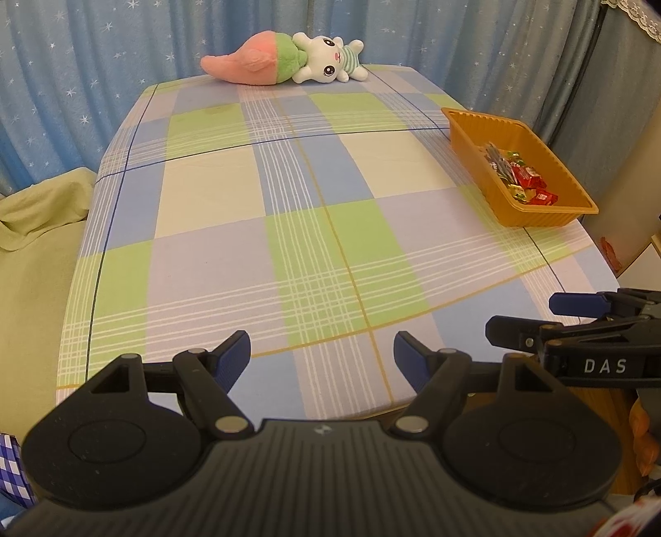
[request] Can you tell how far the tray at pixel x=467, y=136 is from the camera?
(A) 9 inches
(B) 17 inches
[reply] B
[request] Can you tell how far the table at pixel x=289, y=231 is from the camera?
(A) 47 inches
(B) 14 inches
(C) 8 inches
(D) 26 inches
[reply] B
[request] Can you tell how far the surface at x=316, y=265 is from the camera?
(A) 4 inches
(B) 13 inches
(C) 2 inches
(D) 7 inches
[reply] B
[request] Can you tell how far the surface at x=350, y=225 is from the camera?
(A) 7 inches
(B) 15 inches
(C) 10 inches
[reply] B
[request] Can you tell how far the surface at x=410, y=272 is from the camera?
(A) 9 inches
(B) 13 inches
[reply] B
